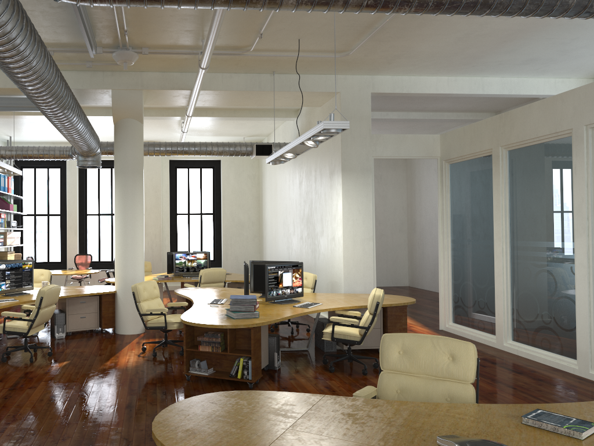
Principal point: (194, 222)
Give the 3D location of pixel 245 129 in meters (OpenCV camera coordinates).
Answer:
(1.34, -2.46, 13.53)

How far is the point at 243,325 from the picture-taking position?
219 inches

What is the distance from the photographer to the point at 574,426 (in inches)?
98.8

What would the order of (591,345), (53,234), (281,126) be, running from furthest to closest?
(53,234)
(281,126)
(591,345)

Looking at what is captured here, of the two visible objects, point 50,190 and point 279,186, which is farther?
point 50,190

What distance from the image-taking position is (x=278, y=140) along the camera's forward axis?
13352 millimetres

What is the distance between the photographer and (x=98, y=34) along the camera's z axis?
6.99 meters

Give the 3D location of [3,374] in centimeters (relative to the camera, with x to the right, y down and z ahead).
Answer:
(-237, 188, 639)

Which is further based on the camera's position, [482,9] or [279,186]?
[279,186]

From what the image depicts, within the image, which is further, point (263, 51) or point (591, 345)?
point (263, 51)

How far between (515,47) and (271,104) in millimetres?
3938

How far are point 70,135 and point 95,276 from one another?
25.2ft

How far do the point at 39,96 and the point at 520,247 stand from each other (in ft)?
22.0

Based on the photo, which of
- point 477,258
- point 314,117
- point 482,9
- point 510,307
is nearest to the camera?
point 482,9

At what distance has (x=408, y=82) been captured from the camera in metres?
8.99

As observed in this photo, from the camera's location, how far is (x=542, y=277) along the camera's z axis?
678 cm

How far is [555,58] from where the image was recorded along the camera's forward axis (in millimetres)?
8140

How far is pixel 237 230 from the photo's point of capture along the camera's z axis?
15.7m

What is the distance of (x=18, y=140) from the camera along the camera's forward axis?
14835mm

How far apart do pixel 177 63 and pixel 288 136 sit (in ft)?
15.9

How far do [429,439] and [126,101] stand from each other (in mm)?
7295

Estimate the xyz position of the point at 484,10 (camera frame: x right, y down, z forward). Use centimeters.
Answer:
(217, -159, 386)

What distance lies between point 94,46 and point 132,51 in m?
0.64
